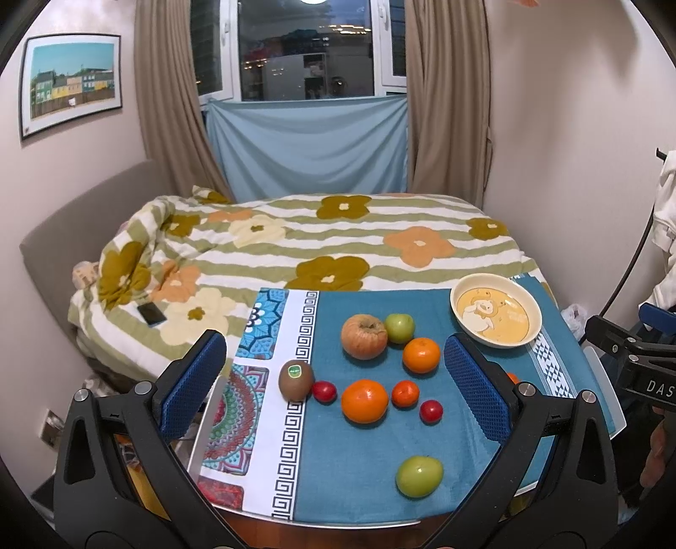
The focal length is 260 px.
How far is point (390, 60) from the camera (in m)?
1.234
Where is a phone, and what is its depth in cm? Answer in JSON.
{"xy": [151, 313], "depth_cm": 71.8}
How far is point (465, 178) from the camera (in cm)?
149.5
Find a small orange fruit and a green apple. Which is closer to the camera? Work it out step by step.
Small orange fruit: pixel (421, 351), depth ≈ 34.7 cm
Green apple: pixel (400, 327), depth ≈ 39.1 cm
Comparison: 34.7 < 39.1
Answer: small orange fruit
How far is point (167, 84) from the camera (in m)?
1.087
